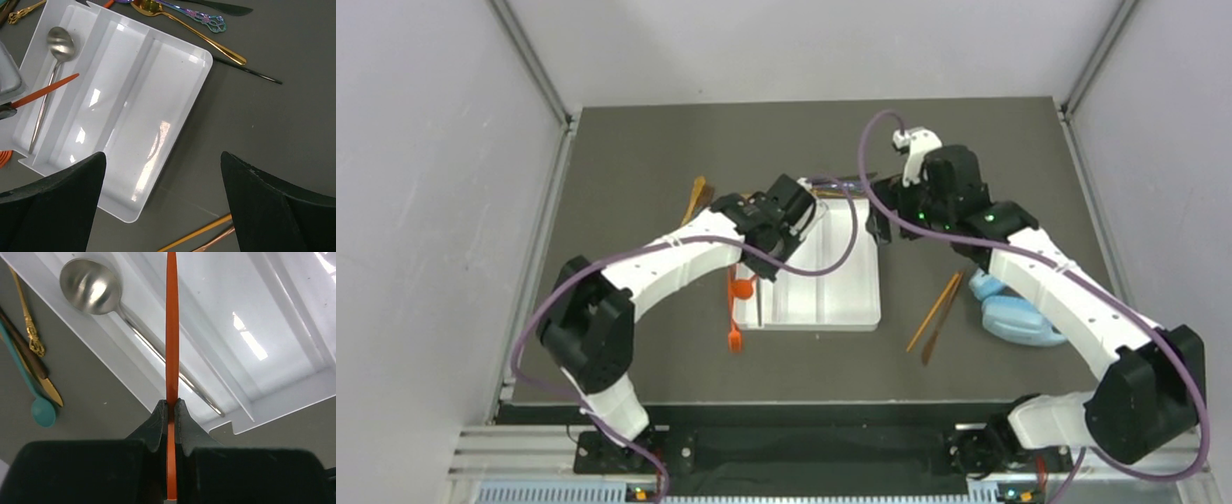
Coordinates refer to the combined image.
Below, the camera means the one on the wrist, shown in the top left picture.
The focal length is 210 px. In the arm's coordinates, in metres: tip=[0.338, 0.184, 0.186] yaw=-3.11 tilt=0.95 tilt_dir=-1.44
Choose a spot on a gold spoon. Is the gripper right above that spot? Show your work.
Gold spoon: at (184, 26)
Spot straight below the gripper: (178, 148)
Offset right in the image ≈ 0.009 m
Offset up in the image ≈ 0.191 m
Image right, in the arm's axes = (cos(yaw), sin(yaw)) = (cos(-3.11), sin(-3.11)) = (-1.000, -0.032)
Image up, in the arm's axes = (-sin(yaw), cos(yaw)) = (0.032, -1.000)
Move = offset right · image right + offset up · image up = 0.009 · (-1.000, -0.032) + 0.191 · (0.032, -1.000) = (-0.003, -0.191) m
Target = tip + move = (0.338, 0.184) + (-0.003, -0.191) = (0.335, -0.007) m
Length of the move = √((-0.003)² + (-0.191)²) = 0.191 m
Lined up (within 0.02 m)? 0.191 ≥ 0.02, so no
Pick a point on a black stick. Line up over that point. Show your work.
Black stick: at (246, 69)
Spot straight below the gripper: (178, 148)
Offset right in the image ≈ 0.101 m
Offset up in the image ≈ 0.119 m
Image right, in the arm's axes = (cos(yaw), sin(yaw)) = (cos(-3.11), sin(-3.11)) = (-1.000, -0.032)
Image up, in the arm's axes = (-sin(yaw), cos(yaw)) = (0.032, -1.000)
Move = offset right · image right + offset up · image up = 0.101 · (-1.000, -0.032) + 0.119 · (0.032, -1.000) = (-0.097, -0.122) m
Target = tip + move = (0.338, 0.184) + (-0.097, -0.122) = (0.241, 0.062) m
Length of the move = √((-0.097)² + (-0.122)²) = 0.156 m
Lined up to begin with (within 0.02 m)? 0.156 ≥ 0.02, so no
